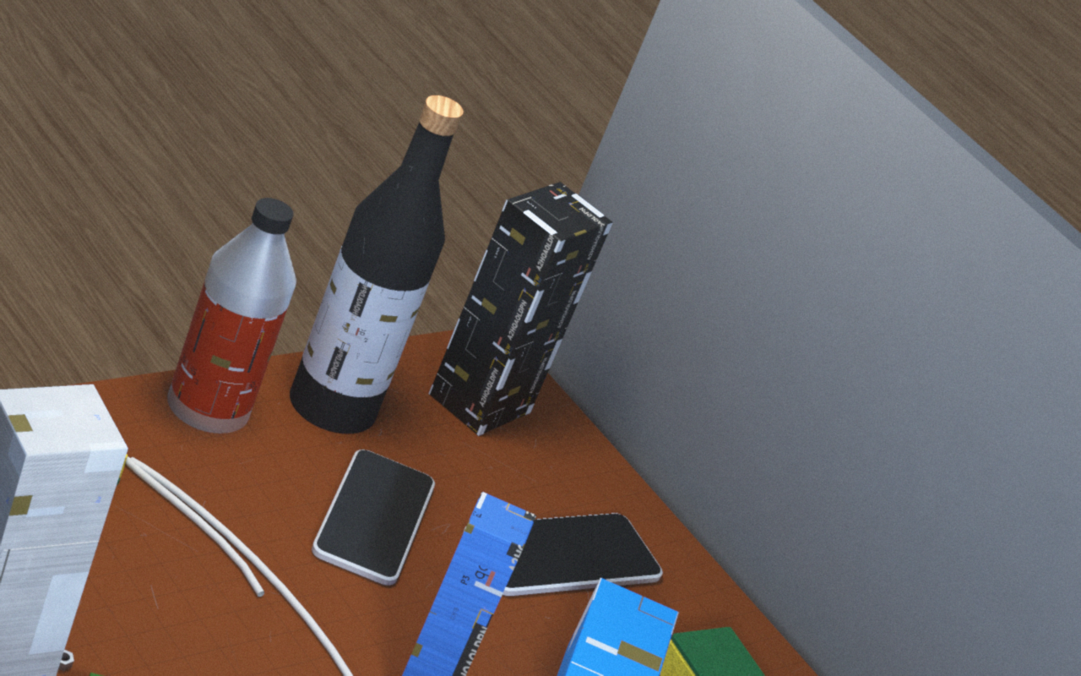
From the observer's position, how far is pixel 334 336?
188.8cm

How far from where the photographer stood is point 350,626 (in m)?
1.751

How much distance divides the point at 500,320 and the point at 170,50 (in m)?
1.800

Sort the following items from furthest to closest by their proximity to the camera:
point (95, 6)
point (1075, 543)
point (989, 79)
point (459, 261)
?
1. point (989, 79)
2. point (95, 6)
3. point (459, 261)
4. point (1075, 543)

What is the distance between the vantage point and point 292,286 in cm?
182.8

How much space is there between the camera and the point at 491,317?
1.954 m

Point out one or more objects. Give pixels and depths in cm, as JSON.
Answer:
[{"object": "box", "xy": [519, 307], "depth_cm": 193.1}]

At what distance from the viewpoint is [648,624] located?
1752 millimetres

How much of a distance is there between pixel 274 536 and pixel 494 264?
0.990 feet

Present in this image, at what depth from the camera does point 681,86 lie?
1997 millimetres

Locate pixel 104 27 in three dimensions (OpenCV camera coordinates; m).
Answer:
(-0.670, -0.477, 3.599)

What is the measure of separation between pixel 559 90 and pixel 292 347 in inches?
39.99

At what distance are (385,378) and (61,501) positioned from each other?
0.463 m

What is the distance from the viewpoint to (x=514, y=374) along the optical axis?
1.976m

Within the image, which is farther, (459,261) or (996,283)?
(459,261)

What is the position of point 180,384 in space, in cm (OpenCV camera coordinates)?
(-28.7, 3.7, 186.9)

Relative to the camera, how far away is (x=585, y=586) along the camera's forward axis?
1878 mm

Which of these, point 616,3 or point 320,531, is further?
point 616,3
